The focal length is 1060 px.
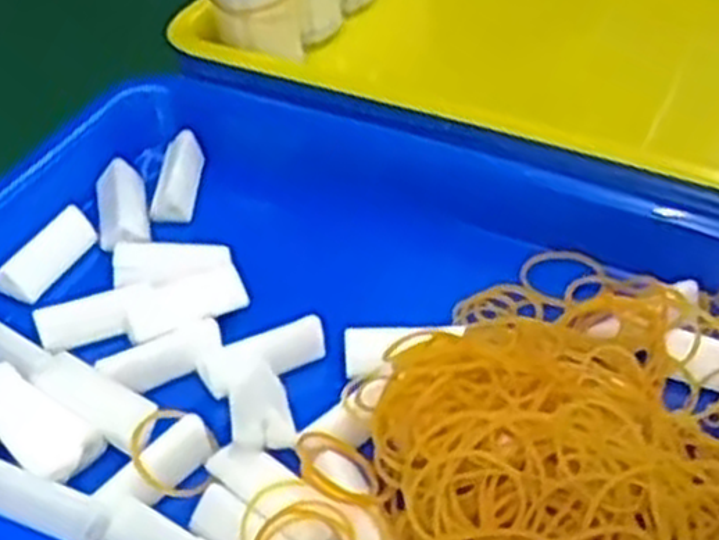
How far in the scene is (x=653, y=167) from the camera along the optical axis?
42.3cm

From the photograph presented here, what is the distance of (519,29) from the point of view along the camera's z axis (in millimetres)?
699

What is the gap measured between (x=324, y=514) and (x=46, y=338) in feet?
0.451

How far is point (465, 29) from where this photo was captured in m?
0.715

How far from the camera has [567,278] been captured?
42.8cm

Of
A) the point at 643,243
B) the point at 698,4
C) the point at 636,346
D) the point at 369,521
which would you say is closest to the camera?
the point at 369,521

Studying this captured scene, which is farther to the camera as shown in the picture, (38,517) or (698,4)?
(698,4)

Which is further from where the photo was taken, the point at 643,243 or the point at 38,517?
the point at 643,243

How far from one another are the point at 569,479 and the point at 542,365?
4.9 cm

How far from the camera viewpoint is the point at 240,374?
37.1 centimetres

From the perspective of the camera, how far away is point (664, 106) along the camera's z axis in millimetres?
711

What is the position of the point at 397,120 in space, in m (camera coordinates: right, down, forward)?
(0.016, -0.062, 0.460)

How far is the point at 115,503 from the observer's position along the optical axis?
12.87 inches

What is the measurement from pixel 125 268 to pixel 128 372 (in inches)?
1.84

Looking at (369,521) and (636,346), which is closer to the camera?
(369,521)

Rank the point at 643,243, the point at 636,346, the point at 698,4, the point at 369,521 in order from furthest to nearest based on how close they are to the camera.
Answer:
the point at 698,4, the point at 643,243, the point at 636,346, the point at 369,521

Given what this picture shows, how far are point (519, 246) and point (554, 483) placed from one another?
159 millimetres

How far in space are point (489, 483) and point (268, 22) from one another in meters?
0.274

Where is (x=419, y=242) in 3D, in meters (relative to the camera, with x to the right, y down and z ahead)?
(0.026, -0.011, 0.464)

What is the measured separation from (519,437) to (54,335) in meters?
0.180

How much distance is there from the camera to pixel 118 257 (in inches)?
16.37

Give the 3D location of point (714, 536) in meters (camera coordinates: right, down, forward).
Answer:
(0.112, 0.084, 0.325)

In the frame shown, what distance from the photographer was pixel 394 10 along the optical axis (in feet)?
2.395
